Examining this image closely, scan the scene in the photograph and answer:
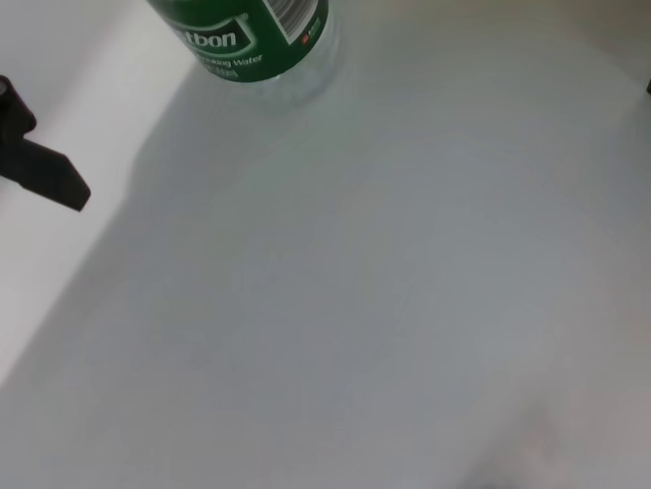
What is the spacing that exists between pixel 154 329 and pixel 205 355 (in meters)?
0.026

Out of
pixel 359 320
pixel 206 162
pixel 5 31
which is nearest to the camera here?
pixel 359 320

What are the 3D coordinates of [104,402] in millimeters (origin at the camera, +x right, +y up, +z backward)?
(-93, -64, -253)

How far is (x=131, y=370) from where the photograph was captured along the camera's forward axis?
0.832ft

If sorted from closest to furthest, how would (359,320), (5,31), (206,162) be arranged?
(359,320) → (206,162) → (5,31)

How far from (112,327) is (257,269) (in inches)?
2.67

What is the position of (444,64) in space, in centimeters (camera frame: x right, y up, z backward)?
(4.5, 7.4, -25.2)

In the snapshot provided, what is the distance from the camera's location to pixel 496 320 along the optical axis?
222 mm

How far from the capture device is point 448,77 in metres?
0.250

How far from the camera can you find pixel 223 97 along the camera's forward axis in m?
0.275

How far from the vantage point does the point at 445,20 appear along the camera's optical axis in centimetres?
25.6

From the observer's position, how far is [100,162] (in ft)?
0.928

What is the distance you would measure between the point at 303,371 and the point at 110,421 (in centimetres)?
8.3

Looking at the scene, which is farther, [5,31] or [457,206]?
[5,31]

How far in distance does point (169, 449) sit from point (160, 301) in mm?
59

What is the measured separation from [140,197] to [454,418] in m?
0.161

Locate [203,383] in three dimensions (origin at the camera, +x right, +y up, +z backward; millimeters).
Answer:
(-51, -54, -244)

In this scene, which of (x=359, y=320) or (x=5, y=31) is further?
(x=5, y=31)

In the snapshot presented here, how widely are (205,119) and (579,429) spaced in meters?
0.193

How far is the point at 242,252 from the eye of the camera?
254mm

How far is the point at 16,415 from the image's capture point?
26.3cm

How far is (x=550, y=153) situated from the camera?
23.2cm
